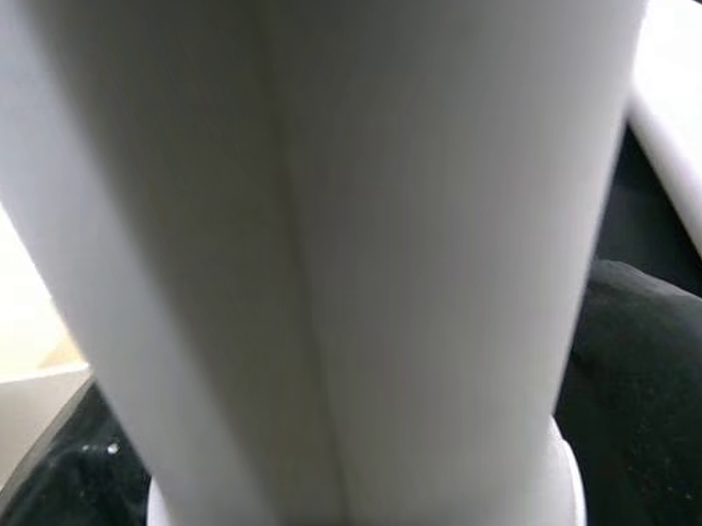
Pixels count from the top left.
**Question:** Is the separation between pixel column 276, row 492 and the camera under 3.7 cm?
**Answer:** No.

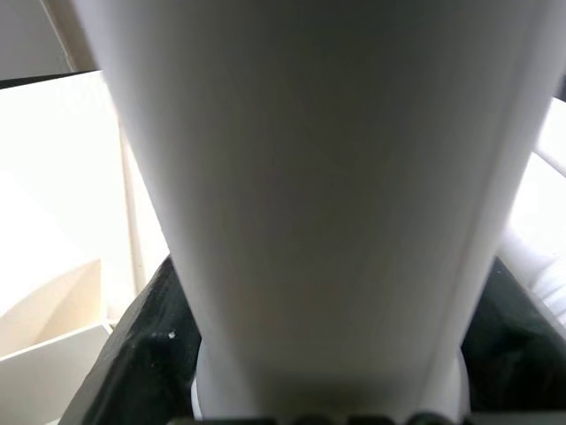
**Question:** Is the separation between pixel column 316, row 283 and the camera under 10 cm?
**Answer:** Yes.

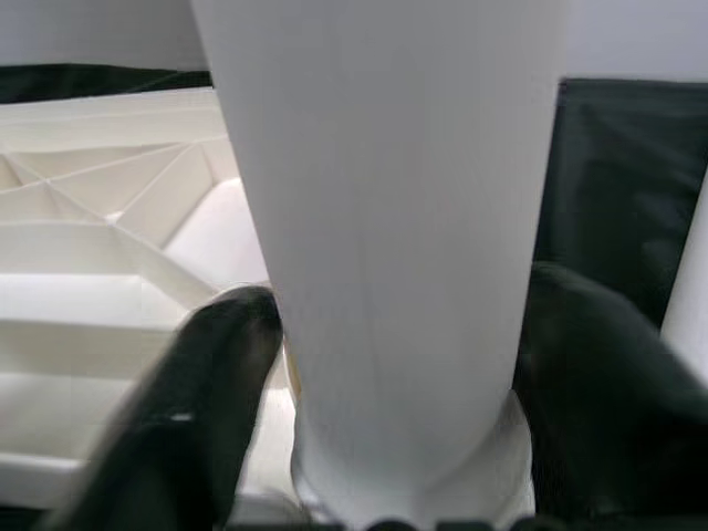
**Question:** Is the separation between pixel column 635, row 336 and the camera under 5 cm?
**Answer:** No.

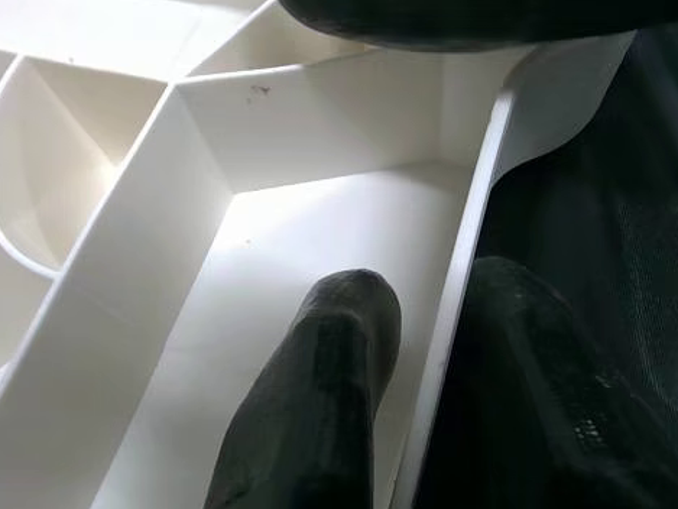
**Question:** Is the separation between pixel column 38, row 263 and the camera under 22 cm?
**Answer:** Yes.

